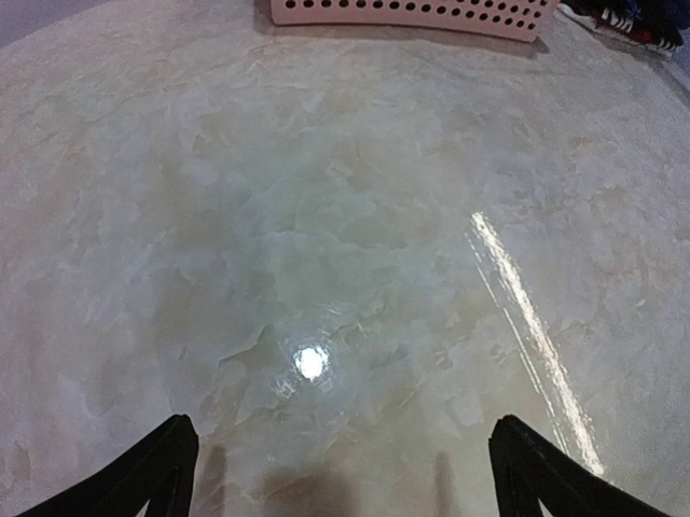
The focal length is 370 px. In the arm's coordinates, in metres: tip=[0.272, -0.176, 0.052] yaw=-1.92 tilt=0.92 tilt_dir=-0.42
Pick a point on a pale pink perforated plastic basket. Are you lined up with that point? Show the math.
Pale pink perforated plastic basket: at (507, 18)
Going straight down, the gripper lands at: (331, 439)
Offset right in the image ≈ 0.161 m
Offset up in the image ≈ 0.339 m
Image right, in the arm's axes = (cos(yaw), sin(yaw)) = (cos(-1.92), sin(-1.92)) = (-0.342, -0.940)
Image up, in the arm's axes = (-sin(yaw), cos(yaw)) = (0.940, -0.342)
Move = offset right × image right + offset up × image up = 0.161 × (-0.342, -0.940) + 0.339 × (0.940, -0.342) = (0.264, -0.267) m
Goal = tip + move = (0.272, -0.176) + (0.264, -0.267) = (0.536, -0.443) m
Distance to move = √(0.264² + (-0.267)²) = 0.375 m
Lined up (within 0.02 m)? 0.375 ≥ 0.02, so no
